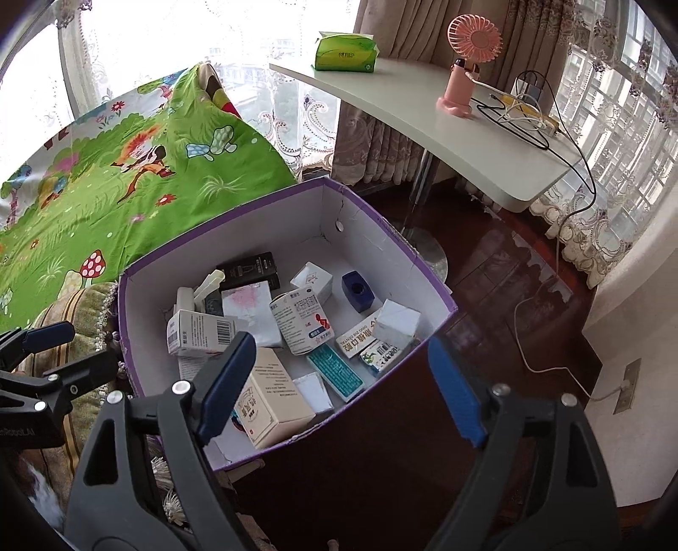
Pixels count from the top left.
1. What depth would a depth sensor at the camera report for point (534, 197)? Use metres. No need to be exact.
0.23m.
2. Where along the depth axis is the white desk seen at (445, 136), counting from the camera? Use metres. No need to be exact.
0.28m.
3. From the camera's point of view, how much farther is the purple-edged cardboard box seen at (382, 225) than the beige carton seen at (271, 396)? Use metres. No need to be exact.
0.09m.
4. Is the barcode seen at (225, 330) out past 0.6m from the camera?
Nope.
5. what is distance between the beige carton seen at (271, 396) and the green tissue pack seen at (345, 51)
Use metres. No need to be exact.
0.61m.
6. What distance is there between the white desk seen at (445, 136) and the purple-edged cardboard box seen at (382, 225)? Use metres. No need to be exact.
0.14m.
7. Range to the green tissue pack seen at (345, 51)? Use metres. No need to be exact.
0.41m.
